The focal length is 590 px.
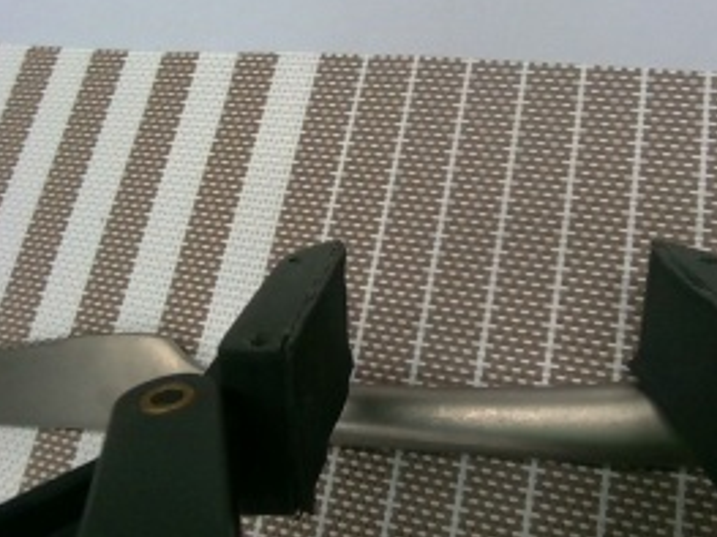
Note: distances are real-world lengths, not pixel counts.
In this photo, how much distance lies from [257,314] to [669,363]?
0.189 feet

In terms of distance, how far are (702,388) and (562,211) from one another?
5.3 centimetres

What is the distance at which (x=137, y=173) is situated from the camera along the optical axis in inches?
6.11

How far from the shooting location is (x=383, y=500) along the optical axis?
0.114 m

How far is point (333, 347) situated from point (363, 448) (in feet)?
0.118

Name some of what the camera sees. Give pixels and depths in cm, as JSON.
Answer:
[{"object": "knife", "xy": [410, 415], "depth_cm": 11.2}, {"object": "striped placemat", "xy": [522, 159], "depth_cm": 12.3}]

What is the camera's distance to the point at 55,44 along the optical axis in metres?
0.178

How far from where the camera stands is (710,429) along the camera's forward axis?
0.232 ft

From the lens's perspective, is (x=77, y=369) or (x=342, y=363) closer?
(x=342, y=363)

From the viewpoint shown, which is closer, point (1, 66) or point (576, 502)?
point (576, 502)

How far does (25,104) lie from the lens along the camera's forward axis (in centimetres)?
17.4

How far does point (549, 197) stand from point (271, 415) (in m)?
0.075

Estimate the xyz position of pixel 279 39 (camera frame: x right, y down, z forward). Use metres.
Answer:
(-0.020, -0.058, 0.153)

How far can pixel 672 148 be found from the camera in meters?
0.113

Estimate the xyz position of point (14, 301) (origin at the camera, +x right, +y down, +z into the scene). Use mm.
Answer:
(-82, 8, 156)

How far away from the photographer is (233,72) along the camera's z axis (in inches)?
6.08

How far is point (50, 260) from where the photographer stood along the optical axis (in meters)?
0.156
